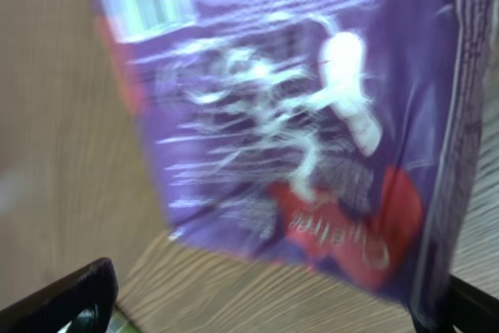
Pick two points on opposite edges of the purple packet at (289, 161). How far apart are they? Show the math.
Real size ≈ 19.4 cm
Edge pixels: (151, 161), (476, 161)
Size in the image = 476 − 151 = 325 px
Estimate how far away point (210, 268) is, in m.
0.253
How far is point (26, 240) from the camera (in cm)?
41.3
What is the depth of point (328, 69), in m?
0.135
